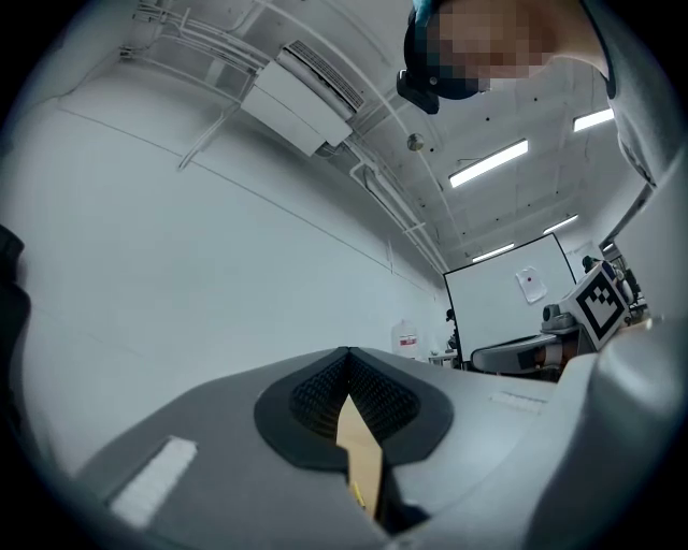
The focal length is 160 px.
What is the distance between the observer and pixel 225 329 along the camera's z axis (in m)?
0.67

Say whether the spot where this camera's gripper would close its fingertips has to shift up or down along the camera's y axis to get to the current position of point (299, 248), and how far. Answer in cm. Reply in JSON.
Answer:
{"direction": "up", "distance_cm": 23.8}

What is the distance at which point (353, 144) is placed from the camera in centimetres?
132.7

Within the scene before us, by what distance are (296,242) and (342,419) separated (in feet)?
3.72

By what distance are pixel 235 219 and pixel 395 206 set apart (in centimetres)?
179.0

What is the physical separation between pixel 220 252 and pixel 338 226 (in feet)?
3.76

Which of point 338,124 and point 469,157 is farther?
point 469,157

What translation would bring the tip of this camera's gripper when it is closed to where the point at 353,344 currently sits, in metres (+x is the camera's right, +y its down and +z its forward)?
(0.054, 0.535, 1.163)

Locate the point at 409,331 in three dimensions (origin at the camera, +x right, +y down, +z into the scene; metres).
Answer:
(0.699, 0.644, 1.667)

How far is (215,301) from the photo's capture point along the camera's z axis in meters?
0.67

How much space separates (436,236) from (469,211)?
3.345 feet

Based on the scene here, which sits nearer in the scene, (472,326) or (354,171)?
(472,326)

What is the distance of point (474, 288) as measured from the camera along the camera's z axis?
1.25 meters

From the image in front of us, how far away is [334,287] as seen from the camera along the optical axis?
1337mm

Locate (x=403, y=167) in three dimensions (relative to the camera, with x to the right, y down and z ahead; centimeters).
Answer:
(91.1, -167.1, 220.6)

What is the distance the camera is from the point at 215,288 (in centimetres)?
68.7

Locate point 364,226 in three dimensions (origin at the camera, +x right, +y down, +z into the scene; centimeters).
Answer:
(25.8, -62.9, 210.7)

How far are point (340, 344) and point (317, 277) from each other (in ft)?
1.77

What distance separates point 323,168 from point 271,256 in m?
1.49

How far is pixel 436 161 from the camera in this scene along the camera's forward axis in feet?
6.71

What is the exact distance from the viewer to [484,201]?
2625 mm

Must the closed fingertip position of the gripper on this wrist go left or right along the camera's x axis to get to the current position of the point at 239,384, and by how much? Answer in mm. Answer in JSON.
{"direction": "left", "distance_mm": 55}

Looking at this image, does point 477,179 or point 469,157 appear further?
point 477,179

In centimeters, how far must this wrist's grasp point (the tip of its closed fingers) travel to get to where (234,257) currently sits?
95.3

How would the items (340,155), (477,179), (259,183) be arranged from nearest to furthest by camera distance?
(259,183), (340,155), (477,179)

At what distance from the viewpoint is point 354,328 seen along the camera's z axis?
1343 mm

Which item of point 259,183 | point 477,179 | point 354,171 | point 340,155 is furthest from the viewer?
point 477,179
